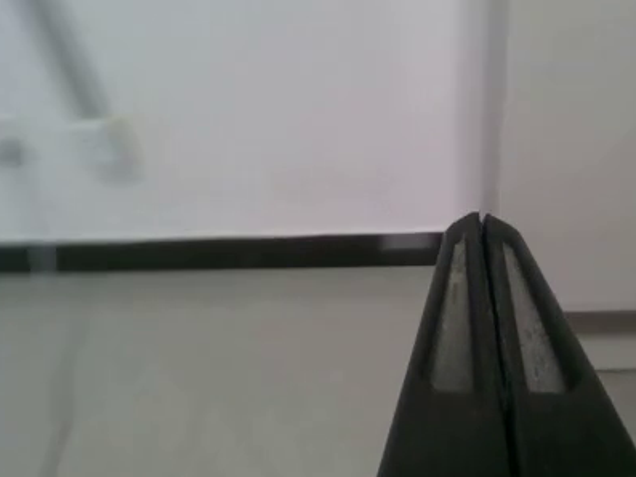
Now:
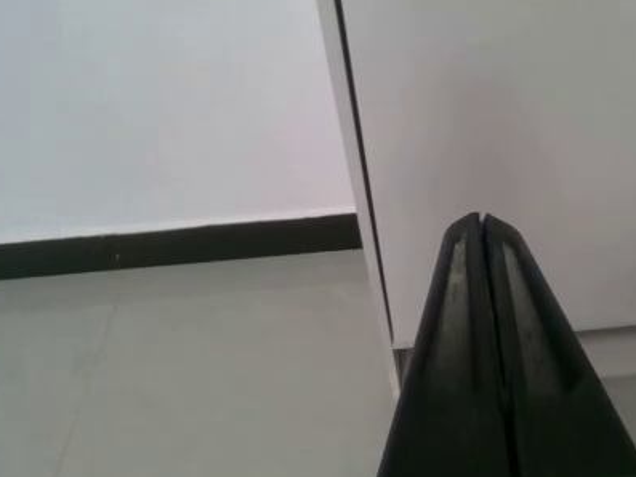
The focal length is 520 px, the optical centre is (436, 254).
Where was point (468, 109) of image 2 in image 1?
[570, 120]
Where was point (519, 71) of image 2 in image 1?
[603, 97]
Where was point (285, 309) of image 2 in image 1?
[387, 304]
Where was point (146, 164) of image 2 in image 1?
[299, 181]
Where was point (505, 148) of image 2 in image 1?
[589, 148]
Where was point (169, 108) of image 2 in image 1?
[327, 139]
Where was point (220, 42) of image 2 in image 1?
[375, 94]
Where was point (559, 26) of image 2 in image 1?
[629, 71]
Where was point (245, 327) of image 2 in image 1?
[356, 314]
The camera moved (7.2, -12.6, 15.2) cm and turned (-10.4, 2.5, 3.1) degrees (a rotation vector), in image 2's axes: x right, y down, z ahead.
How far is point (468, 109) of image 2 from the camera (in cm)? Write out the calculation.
In image 1: (570, 120)
Lens distortion: small
Corrected for the turn = (570, 120) rotated by (10.4, -2.5, -3.1) degrees = (544, 8)
Shift in y = 8 − 109 = -101 px
Pixels from centre = 8 − 254 = -246 px
Depth = (focal length × move down − pixels from centre × move ahead) / shift = (520 × (-12.6) − (-246) × 15.2) / (-101) = (-6552 − (-3739.2)) / (-101) = -2812.8 / (-101) = 27.8 cm
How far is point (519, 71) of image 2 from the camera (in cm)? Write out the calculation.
In image 1: (603, 97)
Lens distortion: small
Corrected for the turn = (603, 97) rotated by (10.4, -2.5, -3.1) degrees = (578, -19)
Shift in y = -19 − 71 = -90 px
Pixels from centre = -19 − 254 = -273 px
Depth = (focal length × move down − pixels from centre × move ahead) / shift = (520 × (-12.6) − (-273) × 15.2) / (-90) = (-6552 − (-4149.6)) / (-90) = -2402.4 / (-90) = 26.7 cm
